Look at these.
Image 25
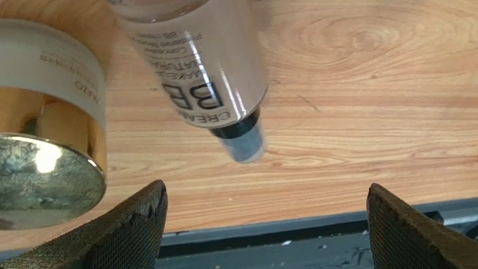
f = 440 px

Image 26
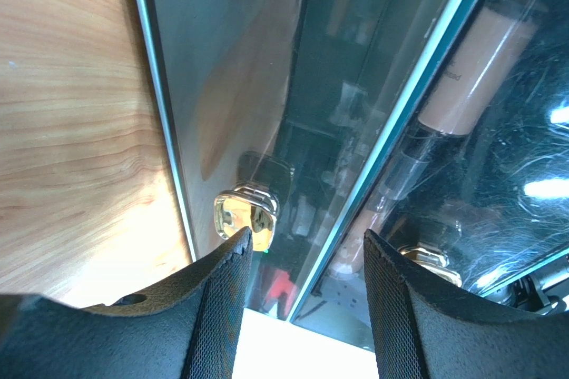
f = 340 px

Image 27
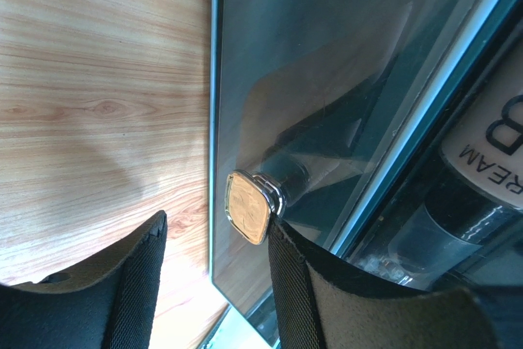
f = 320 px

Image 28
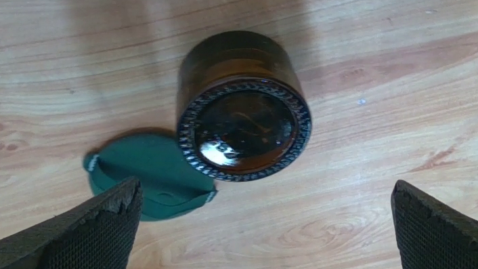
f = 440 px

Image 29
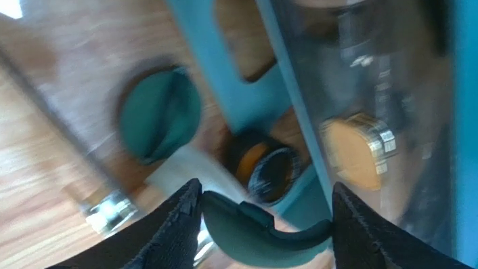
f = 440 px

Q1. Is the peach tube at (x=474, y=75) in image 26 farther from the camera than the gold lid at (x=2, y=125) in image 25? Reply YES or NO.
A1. NO.

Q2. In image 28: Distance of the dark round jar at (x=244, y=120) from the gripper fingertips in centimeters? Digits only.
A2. 2.5

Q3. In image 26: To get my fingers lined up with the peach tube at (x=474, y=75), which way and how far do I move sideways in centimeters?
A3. right 4.6

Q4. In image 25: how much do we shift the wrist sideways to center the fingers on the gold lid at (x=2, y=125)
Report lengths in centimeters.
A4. left 6.9

